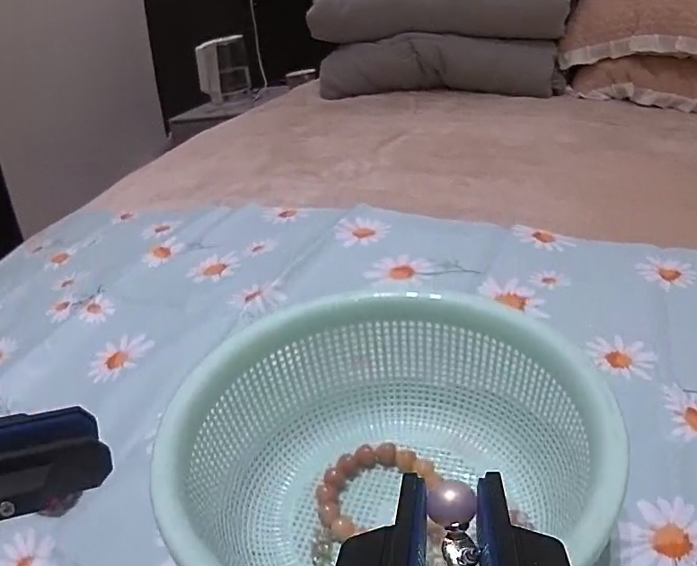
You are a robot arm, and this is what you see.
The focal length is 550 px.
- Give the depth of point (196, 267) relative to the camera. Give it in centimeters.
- The depth is 57.1 cm.
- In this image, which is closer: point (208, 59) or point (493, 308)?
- Point (493, 308).
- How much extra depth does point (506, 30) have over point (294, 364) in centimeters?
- 84.9 cm.
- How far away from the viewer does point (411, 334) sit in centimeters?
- Its depth is about 31.7 cm.
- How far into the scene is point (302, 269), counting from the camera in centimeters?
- 51.4 cm or so.
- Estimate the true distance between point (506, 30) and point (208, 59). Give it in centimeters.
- I get 95.8 cm.
